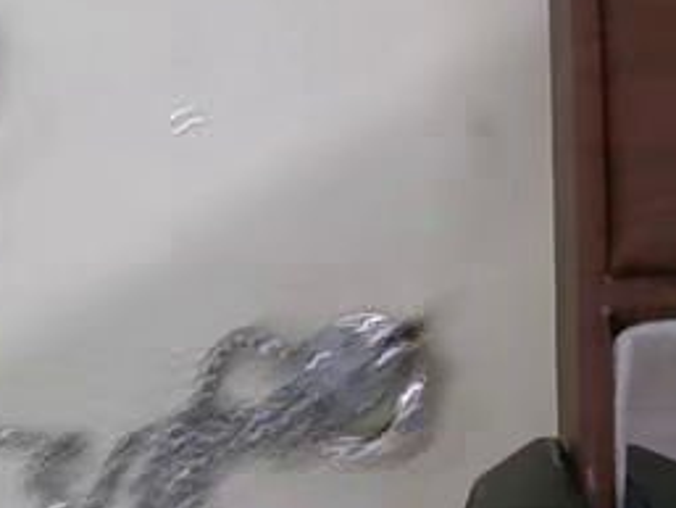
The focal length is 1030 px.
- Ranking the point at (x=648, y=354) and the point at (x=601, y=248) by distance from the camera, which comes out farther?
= point at (x=648, y=354)
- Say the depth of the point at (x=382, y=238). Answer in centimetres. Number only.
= 15.6
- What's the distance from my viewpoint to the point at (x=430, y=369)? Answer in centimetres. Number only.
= 14.6
